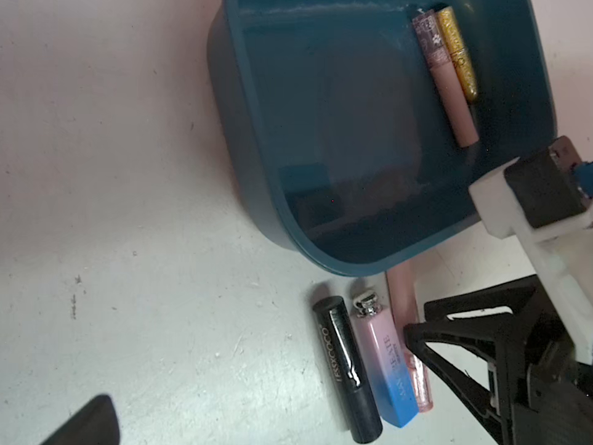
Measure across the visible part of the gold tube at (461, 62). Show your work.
Physical span ≈ 7.4 cm
Edge pixels: (442, 9), (476, 101)
Span in the image = √((476 - 442)² + (101 - 9)²) = 98 px
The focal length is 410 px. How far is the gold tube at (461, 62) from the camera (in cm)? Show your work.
Distance = focal length × physical span / span in the image = 410 × 7.4 / 98 = 31.0 cm
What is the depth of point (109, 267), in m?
0.20
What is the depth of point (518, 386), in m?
0.20
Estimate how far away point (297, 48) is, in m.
0.26
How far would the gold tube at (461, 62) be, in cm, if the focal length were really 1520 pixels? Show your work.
Distance = focal length × physical span / span in the image = 1520 × 7.4 / 98 = 114.8 cm
